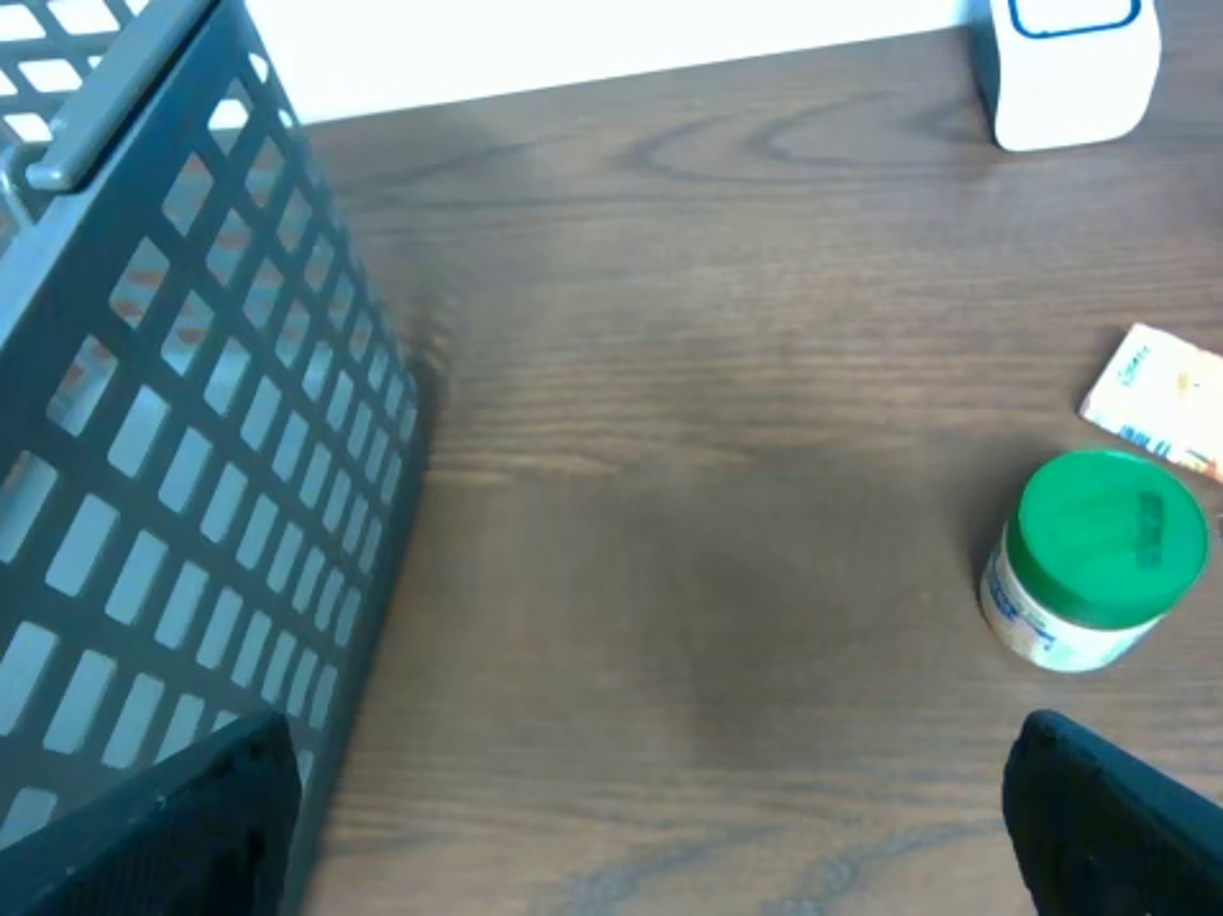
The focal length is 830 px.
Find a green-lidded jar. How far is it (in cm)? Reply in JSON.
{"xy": [1096, 561], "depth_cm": 30.3}
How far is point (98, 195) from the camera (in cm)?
19.9
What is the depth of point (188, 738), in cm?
26.7
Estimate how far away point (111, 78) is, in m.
0.207
